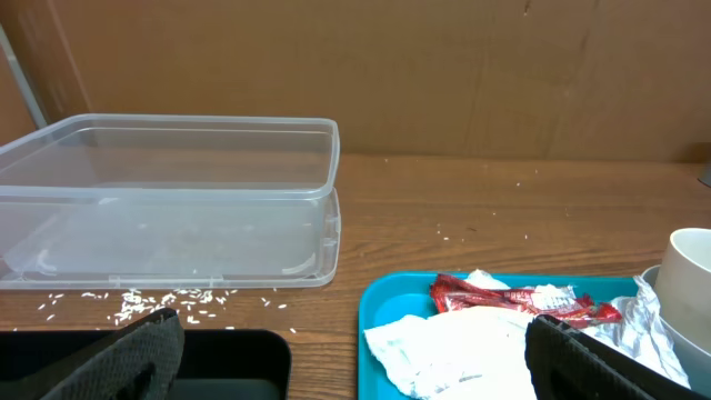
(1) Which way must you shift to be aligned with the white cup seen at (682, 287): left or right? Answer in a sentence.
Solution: Aligning the TCP with the white cup seen at (682, 287) requires a shift to the right.
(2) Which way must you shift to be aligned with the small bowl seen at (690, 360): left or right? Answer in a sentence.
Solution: Aligning the TCP with the small bowl seen at (690, 360) requires a shift to the right.
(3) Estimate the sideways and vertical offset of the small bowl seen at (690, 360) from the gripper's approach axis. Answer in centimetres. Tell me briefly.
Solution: Go 22.4 centimetres right and 12.9 centimetres down.
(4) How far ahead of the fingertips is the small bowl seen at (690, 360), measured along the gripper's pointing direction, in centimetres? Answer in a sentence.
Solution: The small bowl seen at (690, 360) lies ahead of the gripper tips, along the gripper axis, by 9.8 centimetres.
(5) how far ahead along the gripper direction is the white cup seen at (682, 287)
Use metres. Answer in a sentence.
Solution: The remaining forward travel before the fingers are even with the white cup seen at (682, 287) is 0.127 metres.
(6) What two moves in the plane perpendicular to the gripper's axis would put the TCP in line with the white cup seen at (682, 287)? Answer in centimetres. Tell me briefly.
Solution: Move 22.7 centimetres right and 9.1 centimetres down.
